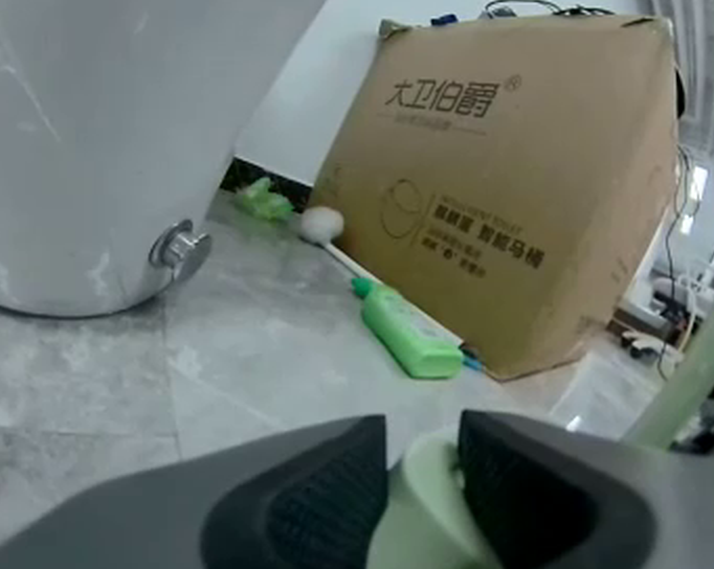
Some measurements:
Query: Is the cardboard box at <505, 189> nearer to the camera than the green bottle at <413, 337>, or the other way round?
(a) the cardboard box (b) the green bottle
Result: (b)
Query: Estimate the distance between the camera and the spot at pixel <168, 411>.
(a) 43 cm (b) 20 cm
Result: (b)
Query: Tell me the distance between the camera and the spot at pixel <315, 111>.
(a) 56 cm (b) 141 cm (c) 89 cm
Result: (c)
Query: Relative to the camera, is the spot at pixel <296, 352> farther off than the spot at pixel <398, 141>?
(a) No (b) Yes
Result: (a)
Query: depth check: the spot at pixel <256, 226> vs the spot at pixel <176, 452>, which is farther
(a) the spot at pixel <176, 452> (b) the spot at pixel <256, 226>
Result: (b)
Query: Let me know the depth of the spot at pixel <652, 185>.
(a) 39 cm (b) 18 cm
Result: (a)
Query: How far would I have to move to get from the spot at pixel <315, 111> to the cardboard box at <505, 189> in a straight line?
(a) 68 cm (b) 128 cm
Result: (a)
Query: How far are the spot at pixel <256, 226> and the green bottle at <413, 337> from each other?
(a) 101 cm (b) 214 cm (c) 453 cm (d) 47 cm
Result: (d)
